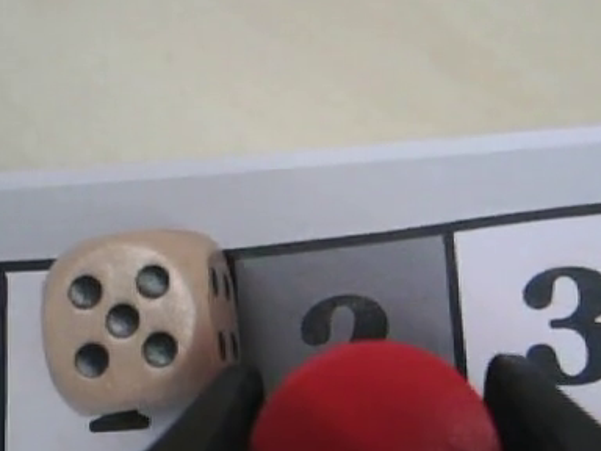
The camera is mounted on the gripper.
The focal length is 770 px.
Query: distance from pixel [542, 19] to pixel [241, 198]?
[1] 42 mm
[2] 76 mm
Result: 2
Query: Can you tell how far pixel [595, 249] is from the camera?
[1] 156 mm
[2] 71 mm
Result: 1
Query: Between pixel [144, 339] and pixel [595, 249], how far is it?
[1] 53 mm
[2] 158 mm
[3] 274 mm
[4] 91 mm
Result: 4
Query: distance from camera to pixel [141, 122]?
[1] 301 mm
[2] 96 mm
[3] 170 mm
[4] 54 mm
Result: 3
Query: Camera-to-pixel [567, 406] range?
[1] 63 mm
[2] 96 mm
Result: 2
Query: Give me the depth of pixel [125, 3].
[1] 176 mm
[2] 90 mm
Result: 1
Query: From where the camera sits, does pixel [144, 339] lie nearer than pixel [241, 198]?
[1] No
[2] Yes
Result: 2
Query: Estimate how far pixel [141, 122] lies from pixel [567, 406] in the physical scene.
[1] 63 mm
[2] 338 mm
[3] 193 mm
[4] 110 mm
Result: 4
